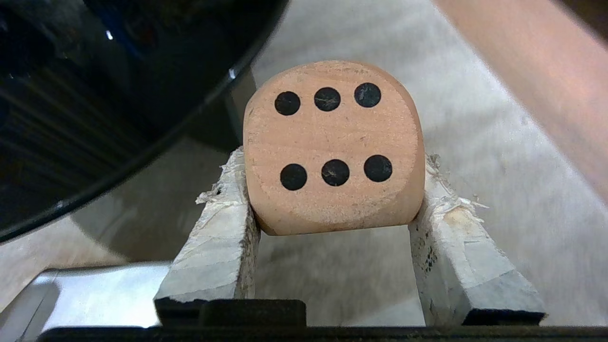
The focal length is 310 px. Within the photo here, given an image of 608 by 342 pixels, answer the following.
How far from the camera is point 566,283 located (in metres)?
0.598

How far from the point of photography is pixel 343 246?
67.1cm

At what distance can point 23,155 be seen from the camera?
12.81 inches

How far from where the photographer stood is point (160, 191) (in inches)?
30.38

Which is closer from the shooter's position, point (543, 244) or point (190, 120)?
point (190, 120)

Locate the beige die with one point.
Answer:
(333, 147)

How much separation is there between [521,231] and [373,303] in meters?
0.354

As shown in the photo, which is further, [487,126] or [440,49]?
[440,49]

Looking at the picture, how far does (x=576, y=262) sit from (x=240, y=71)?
74.2 centimetres

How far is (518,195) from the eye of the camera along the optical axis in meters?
0.674

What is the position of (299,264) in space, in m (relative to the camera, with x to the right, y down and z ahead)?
(-0.011, 0.200, 0.665)

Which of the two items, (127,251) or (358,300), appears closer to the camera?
(358,300)

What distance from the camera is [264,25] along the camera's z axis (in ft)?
1.208

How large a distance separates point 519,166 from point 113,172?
2.616ft

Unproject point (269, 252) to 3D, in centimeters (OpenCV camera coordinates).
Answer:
(-7.8, 17.8, 68.2)

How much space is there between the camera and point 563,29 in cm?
84.6

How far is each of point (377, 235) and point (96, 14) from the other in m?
0.622

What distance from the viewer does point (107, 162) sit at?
31.1cm

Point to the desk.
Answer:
[95,95]
